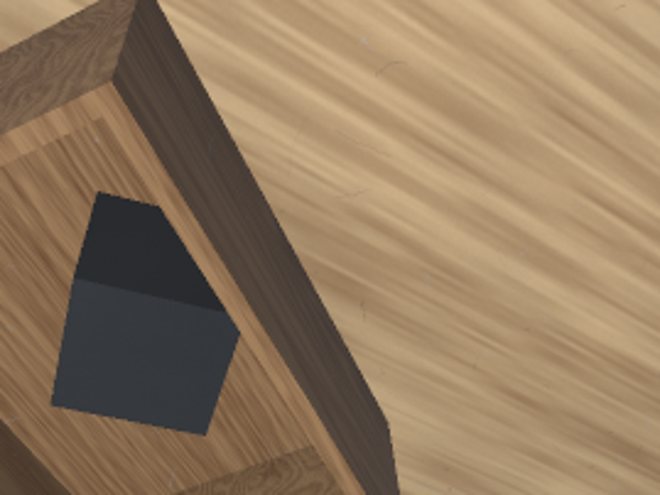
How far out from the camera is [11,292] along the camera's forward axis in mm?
229

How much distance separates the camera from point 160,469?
26.7cm

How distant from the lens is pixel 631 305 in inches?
9.78

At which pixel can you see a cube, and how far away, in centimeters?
(141, 324), 19.2 centimeters

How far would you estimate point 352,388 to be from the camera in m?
0.234

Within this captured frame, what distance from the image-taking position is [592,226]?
0.234 meters

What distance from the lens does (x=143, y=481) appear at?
0.269 m

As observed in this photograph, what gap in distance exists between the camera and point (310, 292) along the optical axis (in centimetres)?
23.1
